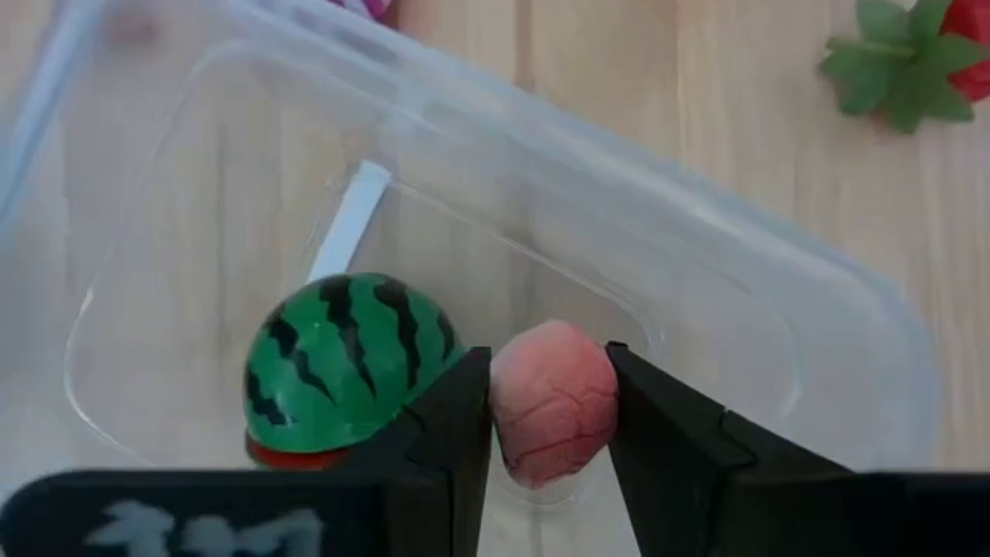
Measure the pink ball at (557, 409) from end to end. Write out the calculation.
Actual size ≈ 2.6 cm
Edge pixels: (538, 327), (572, 473)
Size in the image = √((572 - 538)² + (473 - 327)²) = 150 px
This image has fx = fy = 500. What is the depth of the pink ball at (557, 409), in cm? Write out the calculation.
Depth = focal length · actual size / size in the image = 500 · 2.6 / 150 = 8.7 cm
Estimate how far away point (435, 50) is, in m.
0.170
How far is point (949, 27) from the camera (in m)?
0.127
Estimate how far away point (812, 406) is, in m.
0.151
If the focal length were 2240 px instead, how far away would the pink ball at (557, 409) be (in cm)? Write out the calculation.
Depth = focal length · actual size / size in the image = 2240 · 2.6 / 150 = 38.8 cm
